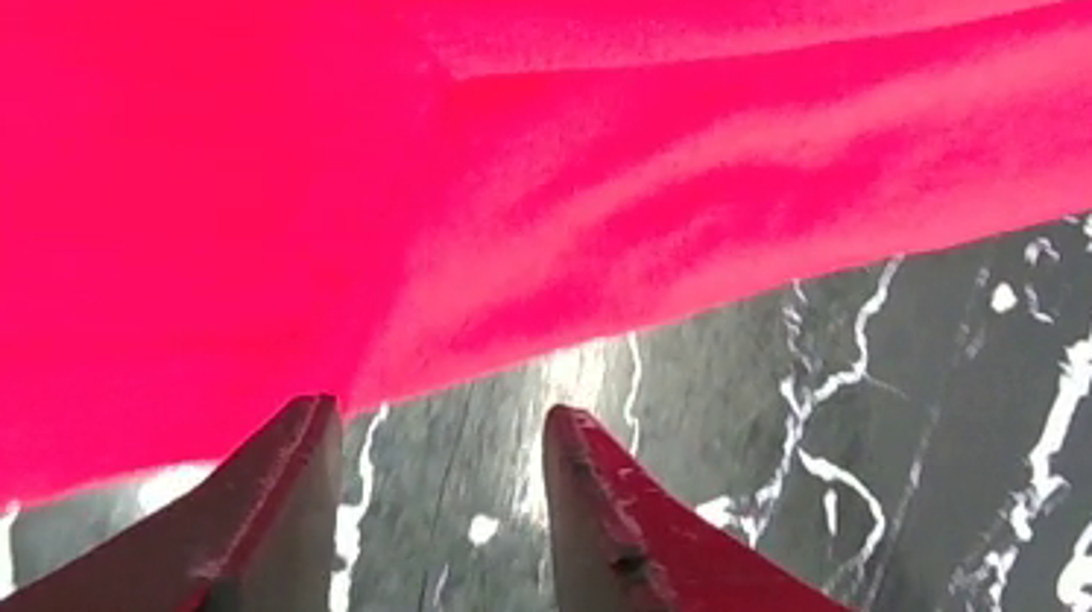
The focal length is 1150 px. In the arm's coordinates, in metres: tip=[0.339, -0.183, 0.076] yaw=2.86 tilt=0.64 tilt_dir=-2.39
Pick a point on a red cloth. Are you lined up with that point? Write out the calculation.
Red cloth: at (103, 16)
Where the gripper would land if it went straight down: (333, 307)
Gap right in the image ≈ -0.034 m
Gap up in the image ≈ 0.049 m
Image right, in the arm's axes = (cos(yaw), sin(yaw)) = (cos(2.86), sin(2.86)) = (-0.961, 0.278)
Image up, in the arm's axes = (-sin(yaw), cos(yaw)) = (-0.278, -0.961)
Move = gap right × image right + gap up × image up = -0.034 × (-0.961, 0.278) + 0.049 × (-0.278, -0.961) = (0.019, -0.057) m
Goal = tip + move = (0.339, -0.183) + (0.019, -0.057) = (0.358, -0.240) m
Distance to move = √(0.019² + (-0.057)²) = 0.060 m
Lined up (within 0.02 m)? 0.060 ≥ 0.02, so no
